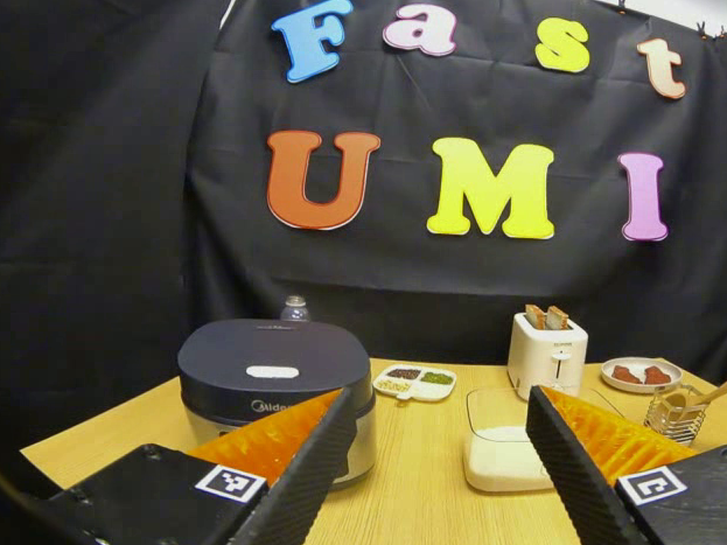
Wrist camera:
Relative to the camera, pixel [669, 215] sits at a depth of 76.4 centimeters.
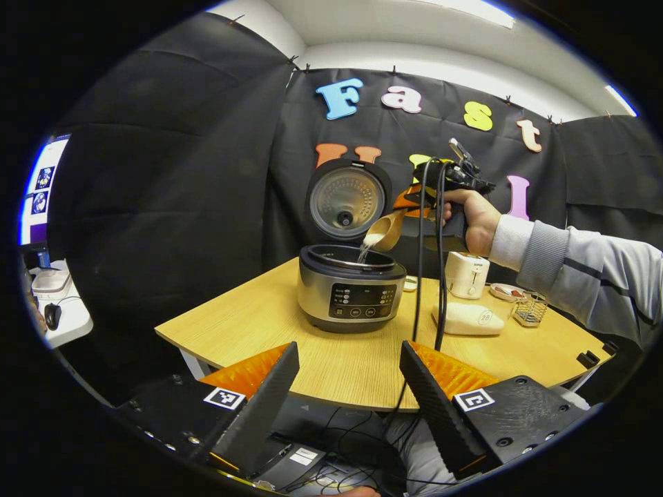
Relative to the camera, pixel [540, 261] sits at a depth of 17.2 centimeters.
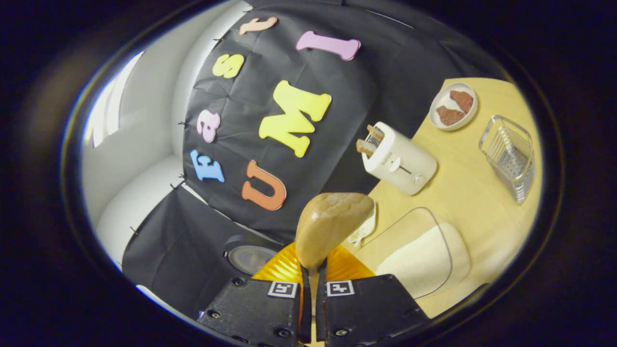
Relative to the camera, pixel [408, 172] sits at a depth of 32.1 centimeters.
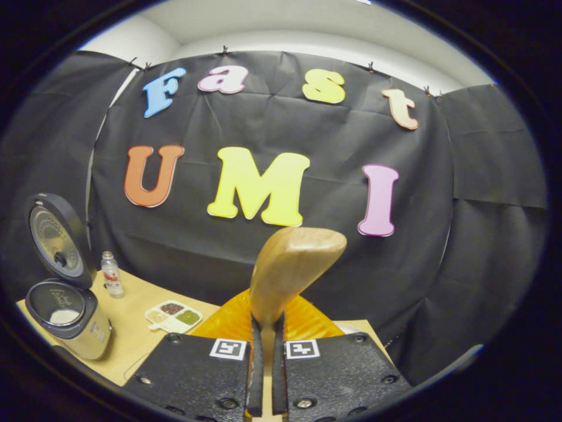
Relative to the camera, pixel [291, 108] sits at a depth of 71.3 centimeters.
